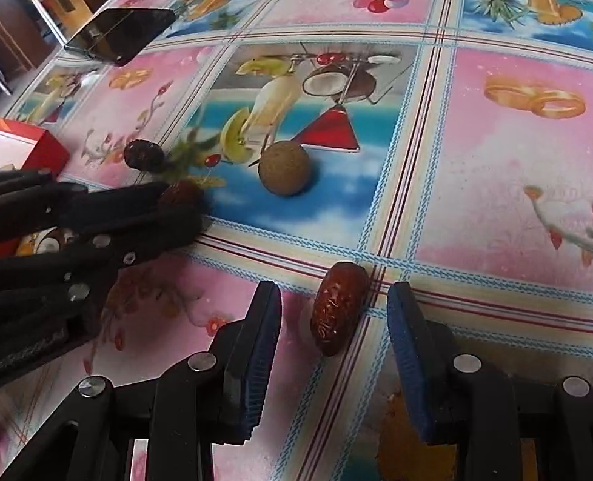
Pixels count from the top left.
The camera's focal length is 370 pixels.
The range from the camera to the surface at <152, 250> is 14.0 centimeters.
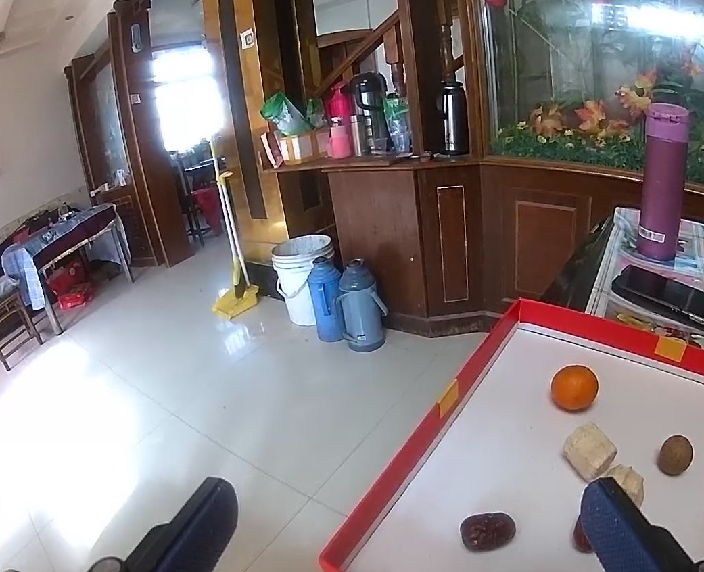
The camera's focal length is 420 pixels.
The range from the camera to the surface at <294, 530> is 98.5 centimeters.
